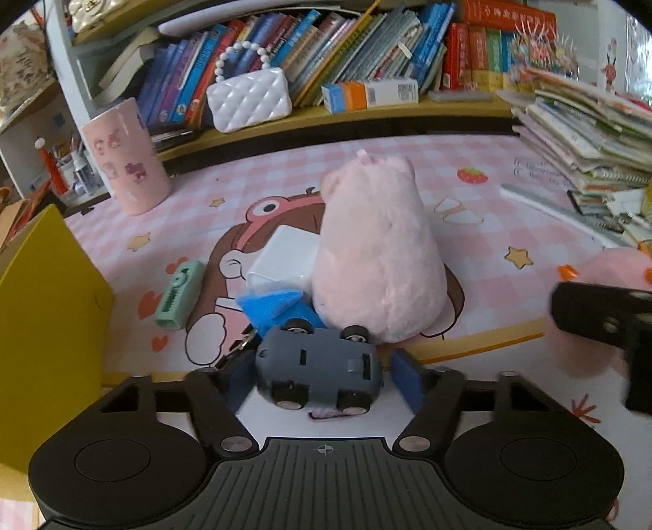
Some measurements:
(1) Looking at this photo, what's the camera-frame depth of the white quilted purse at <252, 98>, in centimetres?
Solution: around 39.8cm
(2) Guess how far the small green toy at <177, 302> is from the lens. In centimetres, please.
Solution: around 22.2cm
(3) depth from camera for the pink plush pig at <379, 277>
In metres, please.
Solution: around 0.147m
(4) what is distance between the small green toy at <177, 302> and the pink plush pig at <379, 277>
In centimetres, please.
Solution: around 16.3cm
